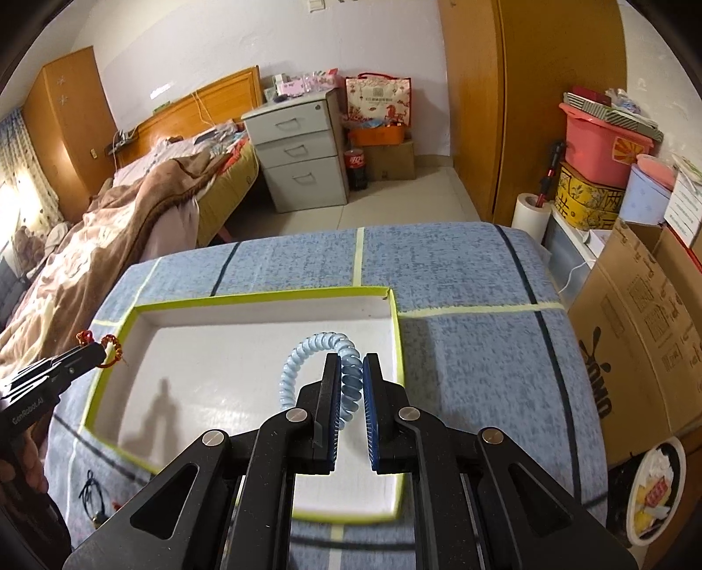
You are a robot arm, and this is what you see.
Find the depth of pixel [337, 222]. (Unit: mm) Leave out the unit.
1229

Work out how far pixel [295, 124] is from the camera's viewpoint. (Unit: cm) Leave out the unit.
98.6

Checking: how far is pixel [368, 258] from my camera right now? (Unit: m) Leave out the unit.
0.257

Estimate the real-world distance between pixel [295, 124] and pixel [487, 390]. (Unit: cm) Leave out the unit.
119.8

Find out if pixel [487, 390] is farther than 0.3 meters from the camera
No

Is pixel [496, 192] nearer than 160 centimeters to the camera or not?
Yes

